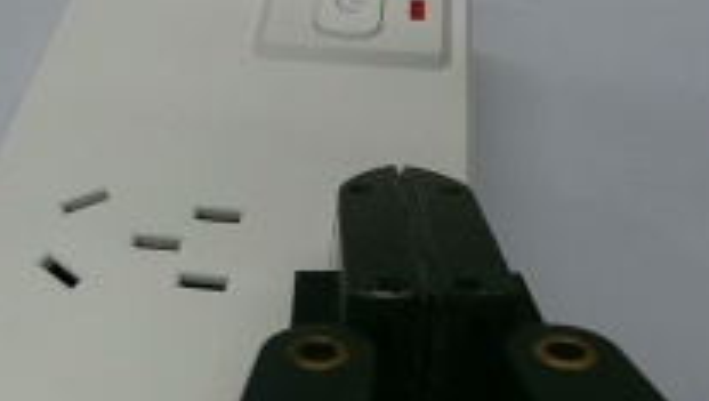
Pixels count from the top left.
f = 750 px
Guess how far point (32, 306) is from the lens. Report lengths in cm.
about 11.4 centimetres
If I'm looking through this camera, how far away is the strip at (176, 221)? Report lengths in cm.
about 12.2 centimetres
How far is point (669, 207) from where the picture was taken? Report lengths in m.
about 0.153 metres
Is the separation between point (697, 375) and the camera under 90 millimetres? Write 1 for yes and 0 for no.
0
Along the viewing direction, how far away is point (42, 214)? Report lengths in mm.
about 124 millimetres
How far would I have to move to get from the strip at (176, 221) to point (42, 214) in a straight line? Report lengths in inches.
about 0.9 inches
